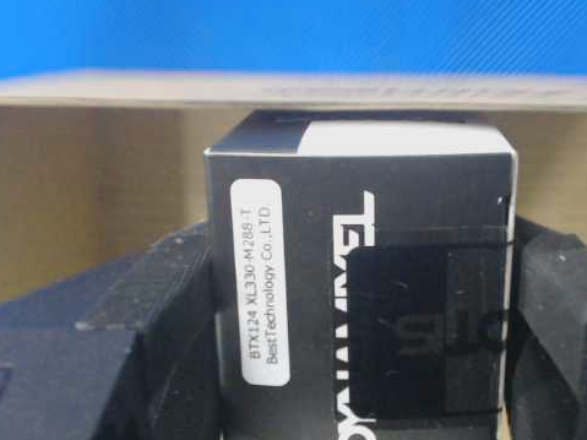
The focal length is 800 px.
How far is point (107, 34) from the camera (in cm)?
22.1
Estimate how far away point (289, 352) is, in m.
0.124
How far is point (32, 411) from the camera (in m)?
0.079
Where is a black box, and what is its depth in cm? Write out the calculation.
Pixel: (363, 224)
Edge pixels: (215, 283), (509, 285)
Apparent size = √((509 − 215)² + (285 − 283)²) = 294 px
Actual size ≈ 4.5 cm
Distance = focal length × actual size ÷ apparent size = 800 × 4.5 ÷ 294 = 12.2 cm
